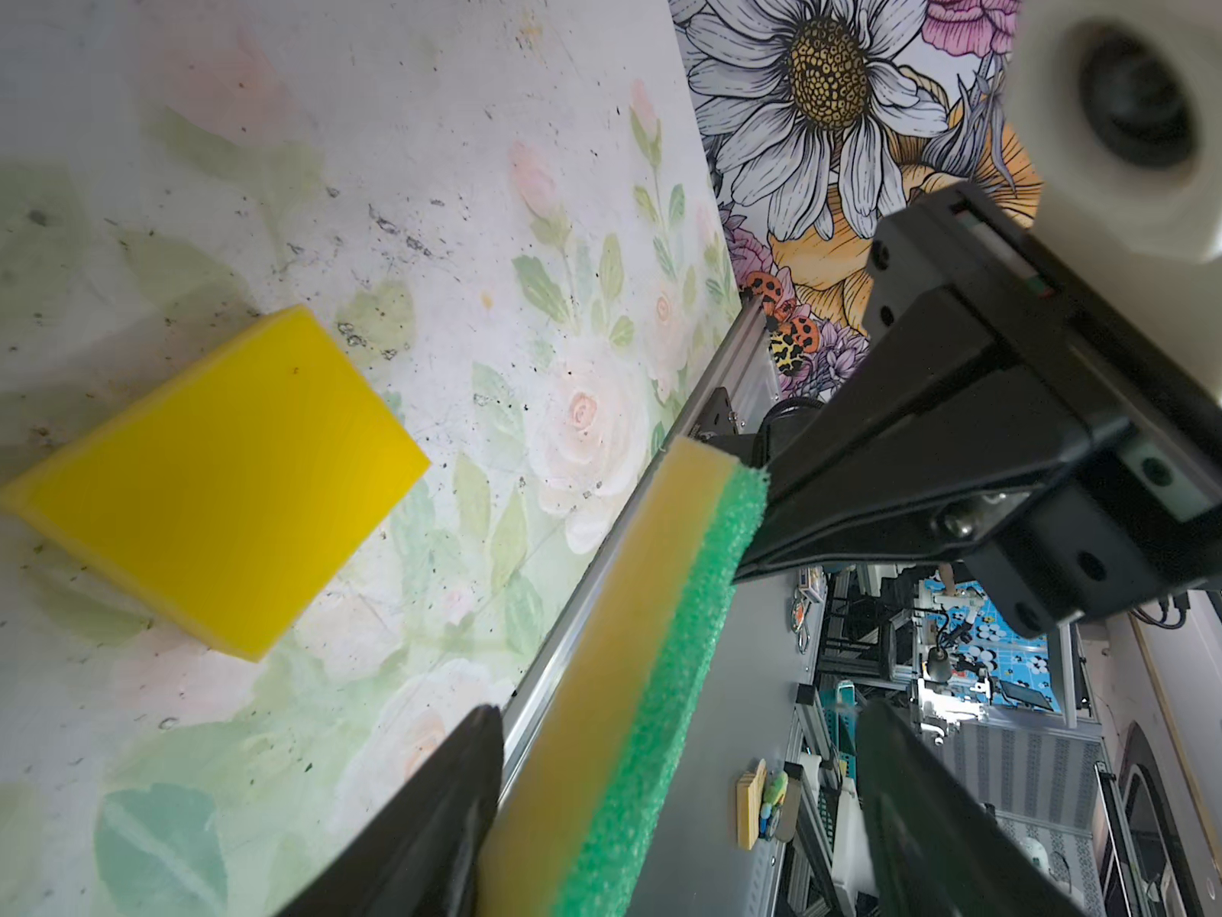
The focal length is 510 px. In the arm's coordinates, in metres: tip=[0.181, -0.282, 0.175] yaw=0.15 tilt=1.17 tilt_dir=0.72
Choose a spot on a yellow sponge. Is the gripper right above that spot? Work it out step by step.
Yellow sponge: at (221, 498)
Going straight down, the gripper lands at: (269, 628)
Error right in the image: about -0.012 m
Error up in the image: about 0.039 m
Image right, in the arm's axes = (cos(yaw), sin(yaw)) = (cos(0.15), sin(0.15)) = (0.989, 0.149)
Image up, in the arm's axes = (-sin(yaw), cos(yaw)) = (-0.149, 0.989)
Move = error right * image right + error up * image up = -0.012 * (0.989, 0.149) + 0.039 * (-0.149, 0.989) = (-0.018, 0.037) m
New position = tip + move = (0.181, -0.282) + (-0.018, 0.037) = (0.163, -0.245) m
Distance to move = sqrt((-0.018)^2 + 0.037^2) = 0.041 m
Lined up (within 0.02 m)? 0.041 >= 0.02, so no
